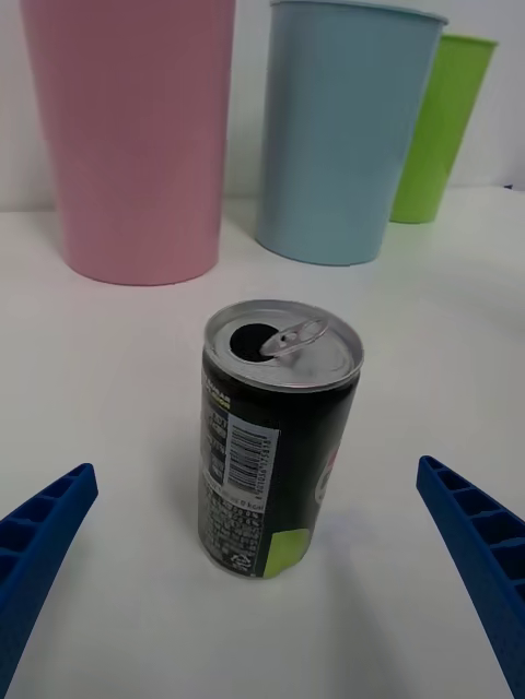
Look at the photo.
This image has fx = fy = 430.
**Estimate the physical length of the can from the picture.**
approx. 11 cm

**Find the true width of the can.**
approx. 5 cm

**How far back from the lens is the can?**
approx. 13 cm

